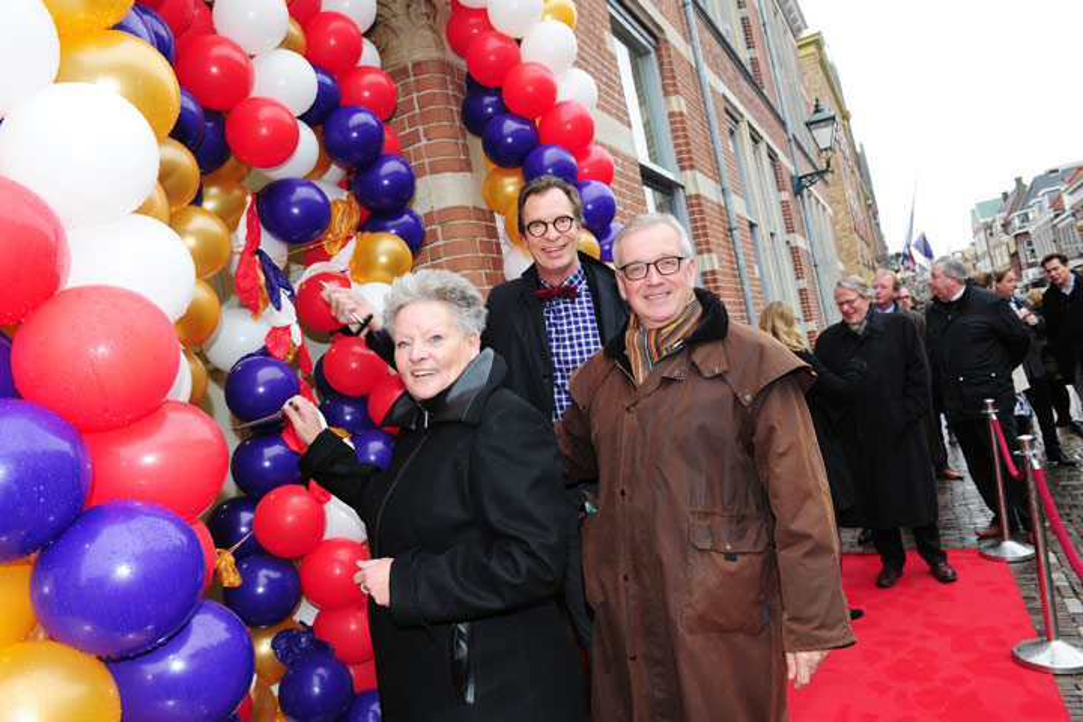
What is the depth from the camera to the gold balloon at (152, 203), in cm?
204.9
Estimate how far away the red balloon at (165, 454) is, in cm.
158.0
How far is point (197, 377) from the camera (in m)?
2.553
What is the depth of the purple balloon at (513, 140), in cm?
359.8
